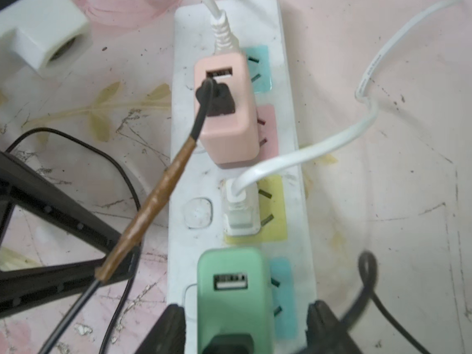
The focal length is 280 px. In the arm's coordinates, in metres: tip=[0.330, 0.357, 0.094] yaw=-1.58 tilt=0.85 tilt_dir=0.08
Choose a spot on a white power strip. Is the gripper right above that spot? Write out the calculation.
White power strip: at (253, 12)
Where the gripper would land: (244, 319)
Offset right in the image ≈ 0.000 m
Offset up in the image ≈ 0.184 m
Image right, in the arm's axes = (cos(yaw), sin(yaw)) = (cos(-1.58), sin(-1.58)) = (-0.009, -1.000)
Image up, in the arm's axes = (-sin(yaw), cos(yaw)) = (1.000, -0.009)
Move = offset right × image right + offset up × image up = 0.000 × (-0.009, -1.000) + 0.184 × (1.000, -0.009) = (0.184, -0.002) m
New position = tip + move = (0.330, 0.357) + (0.184, -0.002) = (0.514, 0.355) m
Length of the move = √(0.184² + (-0.002)²) = 0.184 m
Lined up (within 0.02 m)? 0.184 ≥ 0.02, so no
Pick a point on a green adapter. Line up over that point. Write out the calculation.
Green adapter: at (234, 274)
Where the gripper would land: (244, 319)
Offset right in the image ≈ -0.003 m
Offset up in the image ≈ 0.014 m
Image right, in the arm's axes = (cos(yaw), sin(yaw)) = (cos(-1.58), sin(-1.58)) = (-0.009, -1.000)
Image up, in the arm's axes = (-sin(yaw), cos(yaw)) = (1.000, -0.009)
Move = offset right × image right + offset up × image up = -0.003 × (-0.009, -1.000) + 0.014 × (1.000, -0.009) = (0.014, 0.003) m
New position = tip + move = (0.330, 0.357) + (0.014, 0.003) = (0.344, 0.360) m
Length of the move = √(0.014² + 0.003²) = 0.014 m
Lined up before the move (within 0.02 m)? 0.014 < 0.02, so yes
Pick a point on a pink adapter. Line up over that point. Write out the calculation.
Pink adapter: at (228, 136)
Where the gripper would land: (244, 319)
Offset right in the image ≈ -0.009 m
Offset up in the image ≈ 0.068 m
Image right, in the arm's axes = (cos(yaw), sin(yaw)) = (cos(-1.58), sin(-1.58)) = (-0.009, -1.000)
Image up, in the arm's axes = (-sin(yaw), cos(yaw)) = (1.000, -0.009)
Move = offset right × image right + offset up × image up = -0.009 × (-0.009, -1.000) + 0.068 × (1.000, -0.009) = (0.068, 0.008) m
New position = tip + move = (0.330, 0.357) + (0.068, 0.008) = (0.398, 0.365) m
Length of the move = √(0.068² + 0.008²) = 0.068 m
Lined up before the move (within 0.02 m)? 0.068 ≥ 0.02, so no
